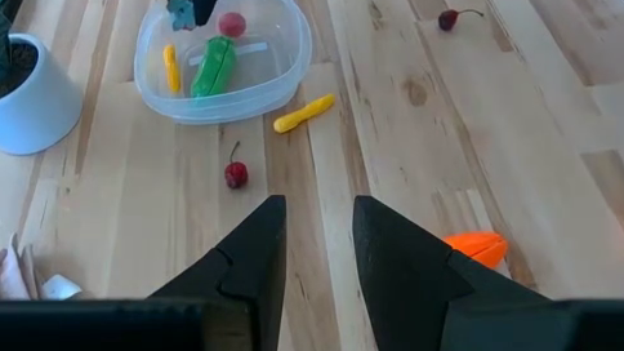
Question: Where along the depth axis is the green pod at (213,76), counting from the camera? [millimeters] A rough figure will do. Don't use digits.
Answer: Four hundred thirty millimetres.

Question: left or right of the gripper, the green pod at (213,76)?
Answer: Left.

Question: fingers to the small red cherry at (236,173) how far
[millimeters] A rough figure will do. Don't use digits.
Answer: Two hundred sixty-three millimetres.

